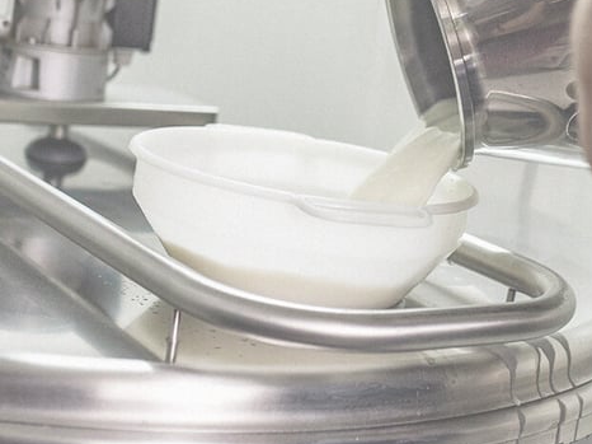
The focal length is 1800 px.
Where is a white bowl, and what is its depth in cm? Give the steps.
Position in the image: (290, 214)
Edges: (135, 176), (450, 252)
Apparent size = sqrt((450 - 135)^2 + (252 - 176)^2) = 324 px
True size: about 25.4 cm
Distance from the camera = focal length * true size / apparent size = 1800 * 25.4 / 324 = 141.1 cm
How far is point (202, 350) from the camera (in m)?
1.354
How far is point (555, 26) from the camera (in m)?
1.444
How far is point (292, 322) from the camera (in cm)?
128.6
